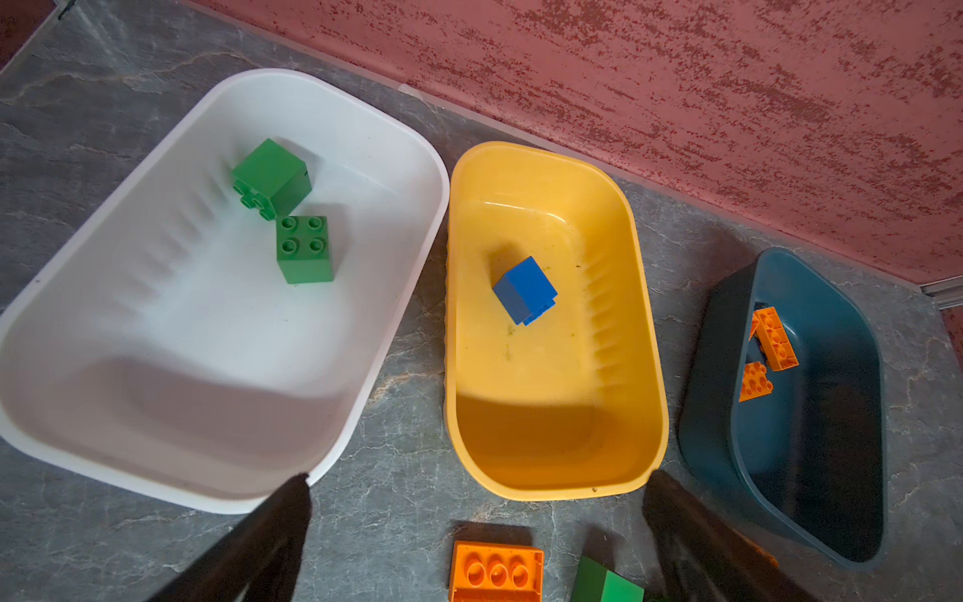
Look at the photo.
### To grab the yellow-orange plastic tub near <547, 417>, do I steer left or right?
right

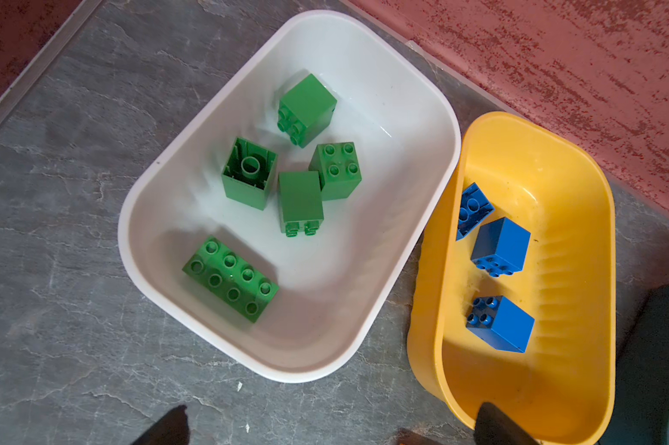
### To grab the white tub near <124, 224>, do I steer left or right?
left

